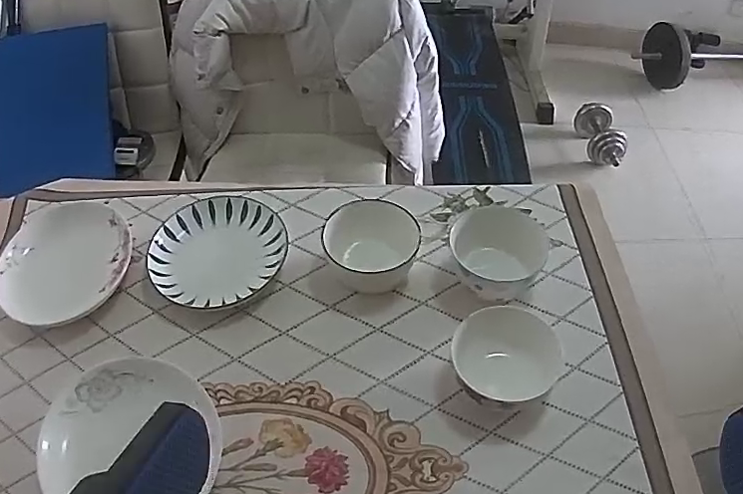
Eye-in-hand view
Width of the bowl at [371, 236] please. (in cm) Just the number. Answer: 11
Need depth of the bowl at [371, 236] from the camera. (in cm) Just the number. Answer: 72
